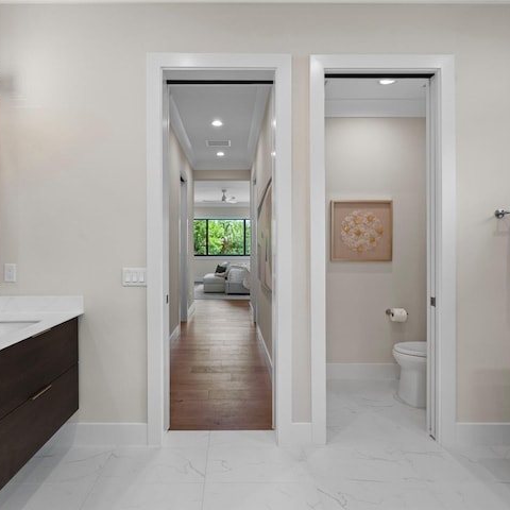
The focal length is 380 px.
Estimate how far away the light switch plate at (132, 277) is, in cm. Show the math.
Opposite edges: (121, 277), (146, 277)
True size ≈ 14.8 cm
Size in pixels = 146 − 121 = 25 px
Distance from the camera = focal length × true size / size in pixels = 380 × 14.8 / 25 = 225.0 cm
